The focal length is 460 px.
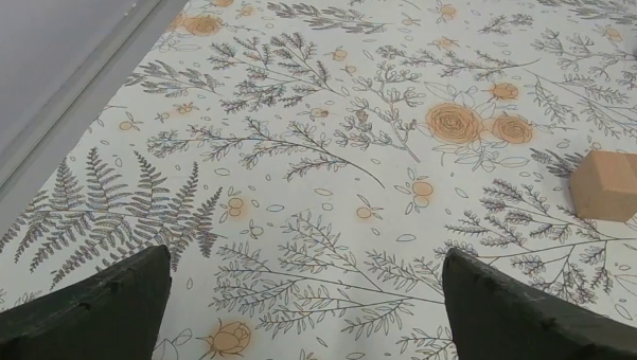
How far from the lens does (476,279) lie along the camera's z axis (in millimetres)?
118

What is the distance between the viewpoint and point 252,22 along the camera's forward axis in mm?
394

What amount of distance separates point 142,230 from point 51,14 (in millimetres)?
231

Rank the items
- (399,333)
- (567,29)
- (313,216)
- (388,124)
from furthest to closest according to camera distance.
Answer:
1. (567,29)
2. (388,124)
3. (313,216)
4. (399,333)

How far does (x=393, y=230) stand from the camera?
0.887ft

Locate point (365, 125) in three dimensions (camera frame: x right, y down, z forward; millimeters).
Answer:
(33, -38, 323)

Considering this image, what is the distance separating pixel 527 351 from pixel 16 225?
28.5 centimetres

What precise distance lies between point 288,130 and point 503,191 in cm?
14.6

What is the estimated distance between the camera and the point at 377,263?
257 mm

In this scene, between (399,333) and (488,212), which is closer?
(399,333)

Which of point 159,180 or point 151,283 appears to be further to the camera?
point 159,180

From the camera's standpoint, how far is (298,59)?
0.36 meters

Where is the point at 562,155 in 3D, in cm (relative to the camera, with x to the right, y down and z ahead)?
(16.4, -1.7, 31.0)

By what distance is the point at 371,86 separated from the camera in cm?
34.8

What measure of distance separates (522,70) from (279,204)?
22.5 cm

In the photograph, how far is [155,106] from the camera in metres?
0.33

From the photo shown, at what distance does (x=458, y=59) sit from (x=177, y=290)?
0.900 ft

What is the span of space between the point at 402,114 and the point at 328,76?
0.07 m

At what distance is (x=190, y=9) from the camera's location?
405mm

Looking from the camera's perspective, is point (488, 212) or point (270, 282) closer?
point (270, 282)

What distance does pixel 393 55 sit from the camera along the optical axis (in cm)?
37.1

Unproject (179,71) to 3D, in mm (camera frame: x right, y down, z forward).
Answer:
(-108, -84, 354)

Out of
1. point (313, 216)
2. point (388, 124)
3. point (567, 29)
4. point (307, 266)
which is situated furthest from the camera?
point (567, 29)
